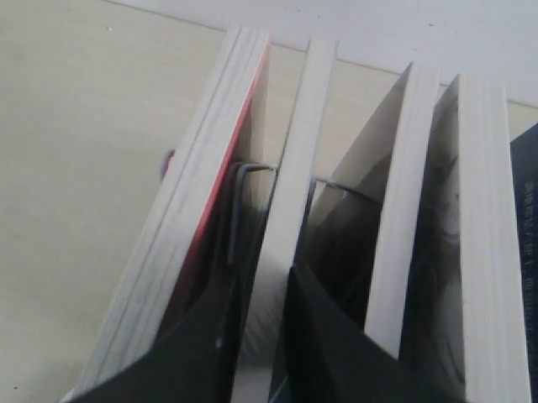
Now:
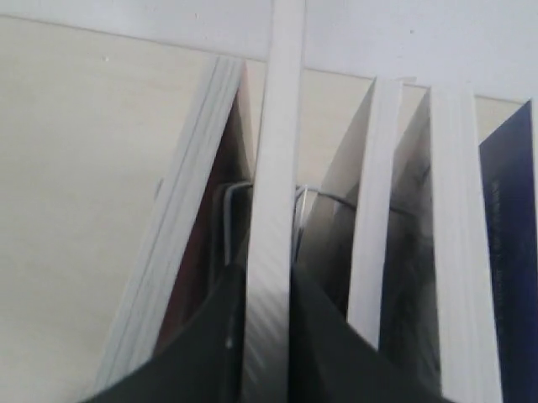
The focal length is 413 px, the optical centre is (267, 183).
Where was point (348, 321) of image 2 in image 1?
[370, 324]
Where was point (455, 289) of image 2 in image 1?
[490, 298]
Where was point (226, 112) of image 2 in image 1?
[246, 86]
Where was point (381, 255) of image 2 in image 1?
[408, 255]
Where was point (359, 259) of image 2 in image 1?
[385, 257]
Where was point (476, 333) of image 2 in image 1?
[512, 348]
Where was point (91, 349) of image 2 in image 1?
[77, 329]
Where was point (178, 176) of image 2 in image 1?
[190, 152]
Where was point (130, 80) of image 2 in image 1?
[134, 52]
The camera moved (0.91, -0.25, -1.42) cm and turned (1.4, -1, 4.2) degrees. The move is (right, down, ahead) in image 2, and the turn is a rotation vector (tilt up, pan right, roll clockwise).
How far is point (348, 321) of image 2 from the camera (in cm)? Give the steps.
Match in image 1: (370, 324)
Lens distortion: small
With the camera's turn undone = (370, 324) rotated by (-1.4, 1, -4.2) degrees = (389, 328)
Parallax in x = 389 - 348 = 41 px
Pixels from centre = 389 - 267 = 122 px
Depth = (focal length * move right - pixels from centre * move ahead) / parallax = (413 * 0.91 - 122 * (-1.42)) / 41 = (375.83 - (-173.24)) / 41 = 549.07 / 41 = 13.4 cm
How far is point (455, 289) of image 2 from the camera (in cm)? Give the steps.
Match in image 1: (490, 298)
Lens distortion: small
With the camera's turn undone = (490, 298) rotated by (-1.4, 1, -4.2) degrees = (509, 293)
Parallax in x = 509 - 455 = 54 px
Pixels from centre = 509 - 267 = 242 px
Depth = (focal length * move right - pixels from centre * move ahead) / parallax = (413 * 0.91 - 242 * (-1.42)) / 54 = (375.83 - (-343.64)) / 54 = 719.47 / 54 = 13.3 cm
